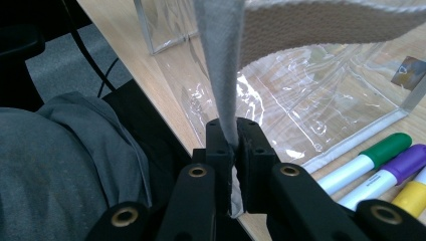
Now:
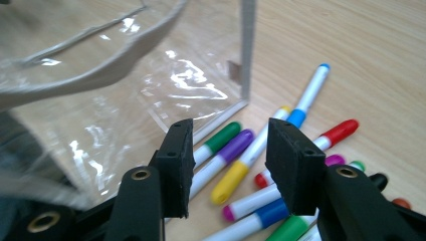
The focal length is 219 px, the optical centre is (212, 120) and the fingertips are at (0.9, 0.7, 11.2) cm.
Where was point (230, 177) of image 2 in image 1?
[411, 200]
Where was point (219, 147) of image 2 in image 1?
[385, 160]
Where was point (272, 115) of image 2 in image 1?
out of view
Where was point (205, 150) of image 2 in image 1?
[367, 161]
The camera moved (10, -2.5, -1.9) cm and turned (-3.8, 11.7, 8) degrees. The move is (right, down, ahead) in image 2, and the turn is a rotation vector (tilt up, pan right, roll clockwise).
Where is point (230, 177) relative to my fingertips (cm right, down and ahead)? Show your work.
Match in image 1: (411, 200)
Lens distortion: small
With the camera's turn undone = (411, 200) rotated by (3.8, -11.7, -8) degrees = (345, 153)
Disparity in x = 345 - 230 = 115 px
Pixels from centre = 345 - 212 = 133 px
Depth = (focal length × move right - pixels from centre × move ahead) / disparity = (219 × 10 - 133 × (-1.9)) / 115 = (2190 - (-252.7)) / 115 = 2442.7 / 115 = 21.2 cm
Right of the camera = (x - centre x) × depth / focal length = (230 - 212) × 21.2 / 219 = 1.7 cm
Down from the camera = (y - centre y) × depth / focal length = (177 - 120) × 21.2 / 219 = 5.5 cm
Offset = (right, down, depth) - fingertips = (1.7, 5.5, 21.2) - (0.9, 0.7, 11.2) = (0.8, 4.8, 10.0) cm
Between the fingers? no
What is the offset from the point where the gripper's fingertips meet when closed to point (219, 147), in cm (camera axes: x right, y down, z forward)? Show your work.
Match in image 1: (385, 160)
Lens distortion: small
With the camera's turn undone = (385, 160) rotated by (3.8, -11.7, -8) degrees = (323, 123)
Disparity in x = 323 - 219 = 104 px
Pixels from centre = 323 - 212 = 111 px
Depth = (focal length × move right - pixels from centre × move ahead) / disparity = (219 × 10 - 111 × (-1.9)) / 104 = (2190 - (-210.9)) / 104 = 2400.9 / 104 = 23.1 cm
Right of the camera = (x - centre x) × depth / focal length = (219 - 212) × 23.1 / 219 = 0.7 cm
Down from the camera = (y - centre y) × depth / focal length = (147 - 120) × 23.1 / 219 = 2.8 cm
Offset = (right, down, depth) - fingertips = (0.7, 2.8, 23.1) - (0.9, 0.7, 11.2) = (-0.2, 2.1, 11.9) cm
Between the fingers? no
